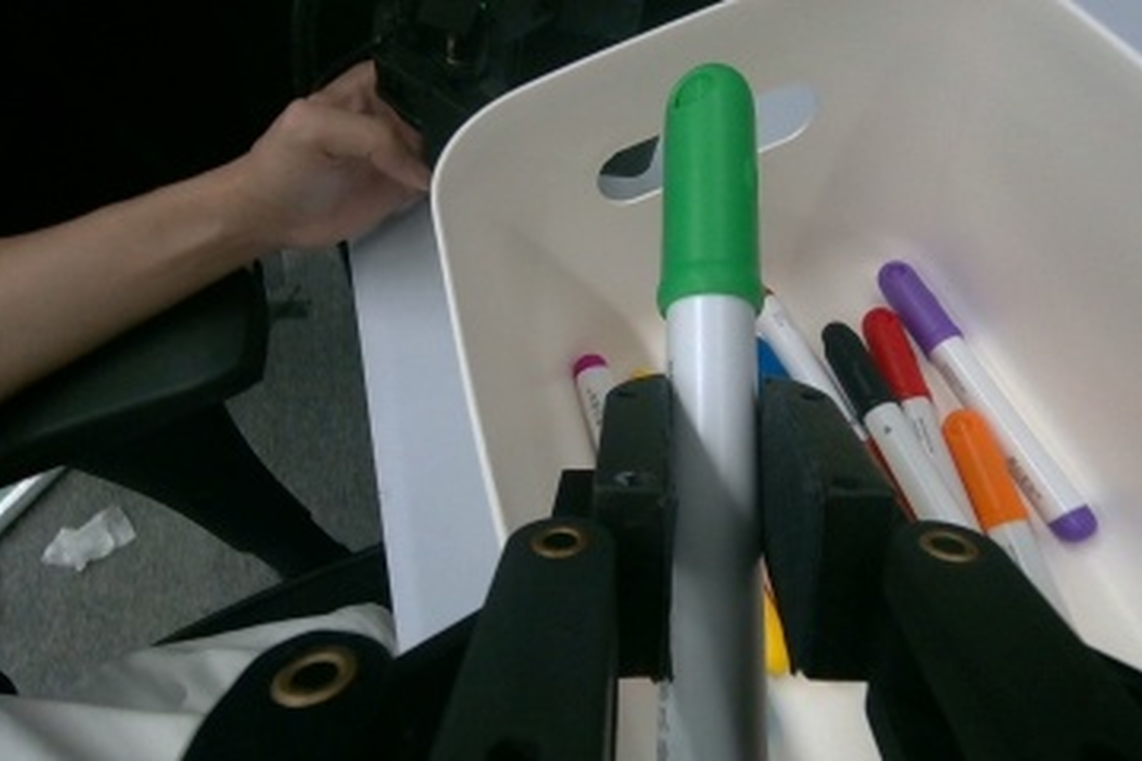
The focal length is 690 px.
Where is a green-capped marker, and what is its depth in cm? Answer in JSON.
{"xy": [712, 239], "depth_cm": 11.7}
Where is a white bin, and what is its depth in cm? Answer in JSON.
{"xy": [1000, 147], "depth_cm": 23.2}
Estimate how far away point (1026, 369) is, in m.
0.270
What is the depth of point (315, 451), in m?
1.166
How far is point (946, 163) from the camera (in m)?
0.256
